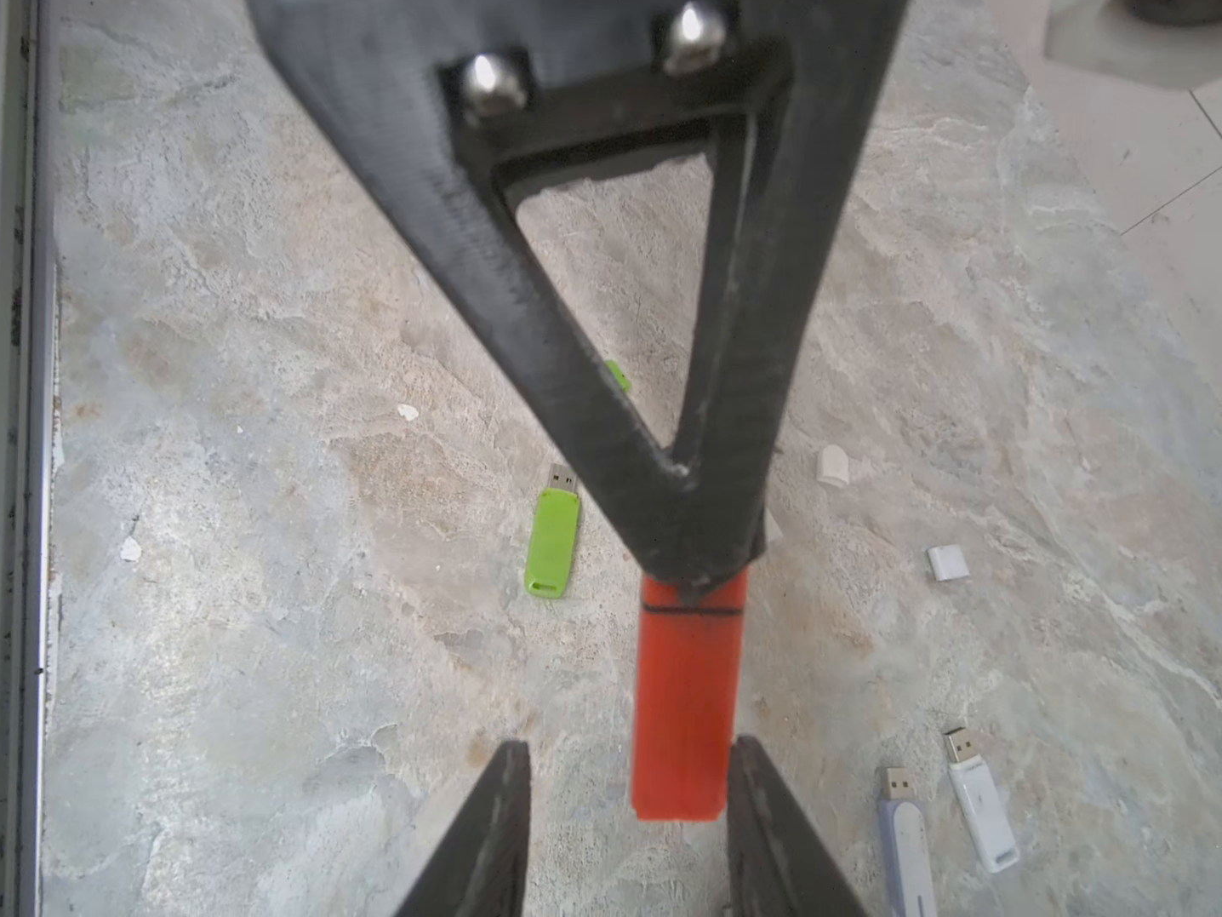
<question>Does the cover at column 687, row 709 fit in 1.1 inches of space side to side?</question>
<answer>Yes.</answer>
